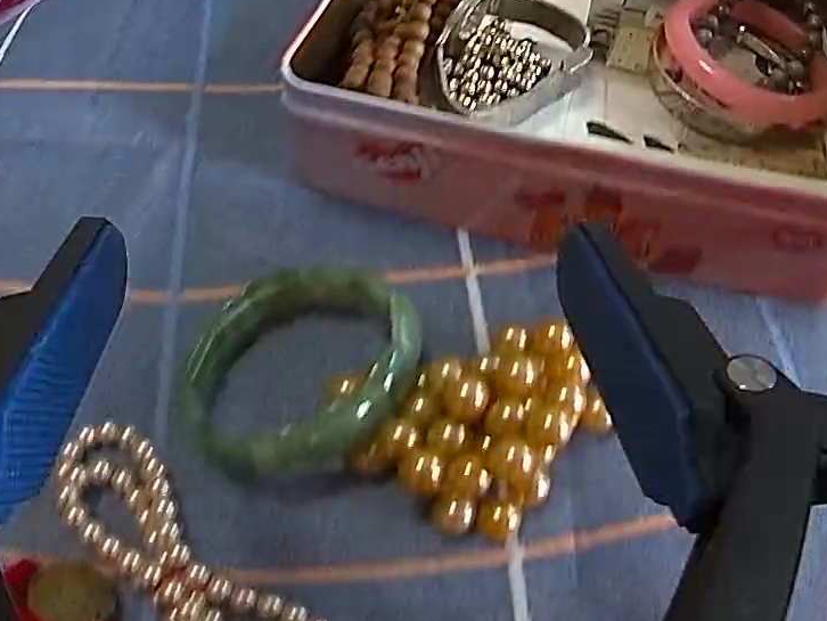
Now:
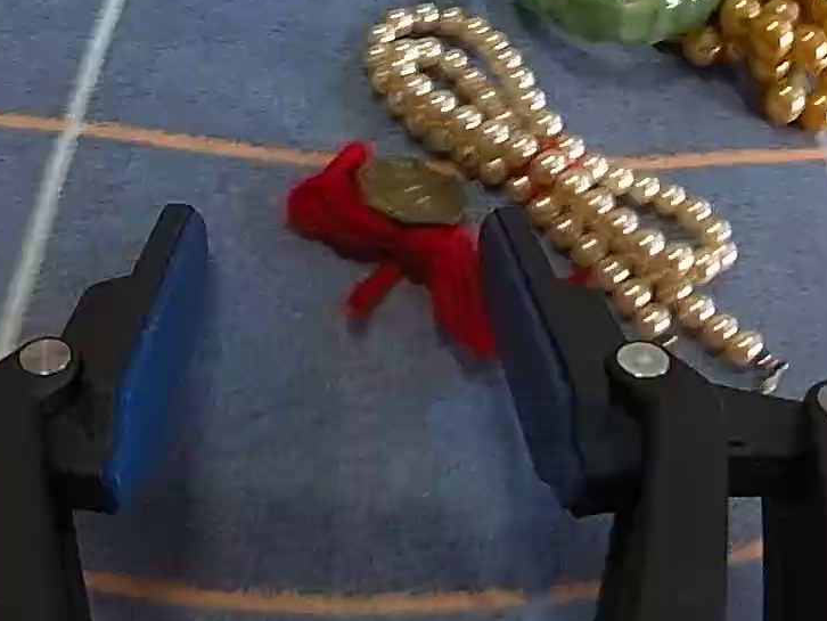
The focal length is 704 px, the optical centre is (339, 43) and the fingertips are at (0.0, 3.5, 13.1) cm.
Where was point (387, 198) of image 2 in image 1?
[46, 605]
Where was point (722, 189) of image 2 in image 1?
[360, 603]
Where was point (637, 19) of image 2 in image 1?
[269, 464]
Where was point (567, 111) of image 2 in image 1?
[221, 526]
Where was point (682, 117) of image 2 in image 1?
[338, 530]
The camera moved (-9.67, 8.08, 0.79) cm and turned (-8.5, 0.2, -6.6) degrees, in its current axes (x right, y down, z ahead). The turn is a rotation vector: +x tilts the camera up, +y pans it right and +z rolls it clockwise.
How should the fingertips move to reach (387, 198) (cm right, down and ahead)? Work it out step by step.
In image 1: (46, 605)
Lens distortion: too large to triangulate
Depth by eye: about 13.2 cm
Right of the camera = (x - centre x) * depth / focal length = (387 - 339) * 13.2 / 704 = 0.9 cm
Down from the camera = (y - centre y) * depth / focal length = (198 - 43) * 13.2 / 704 = 2.9 cm
From the fingertips = (right, down, depth) - fingertips = (0.9, 2.9, 13.2) - (0.0, 3.5, 13.1) = (0.9, -0.6, 0.1) cm
If I closed now, would that point be between the fingertips? yes
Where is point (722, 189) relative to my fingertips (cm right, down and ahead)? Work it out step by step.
In image 1: (360, 603)
Lens distortion: too large to triangulate
Depth by eye: about 14.0 cm
Right of the camera: about 8.7 cm
Down from the camera: about 3.3 cm
From the fingertips = (right, down, depth) - fingertips = (8.7, 3.3, 14.0) - (0.0, 3.5, 13.1) = (8.7, -0.2, 0.9) cm
If I closed now, would that point be between the fingertips? no
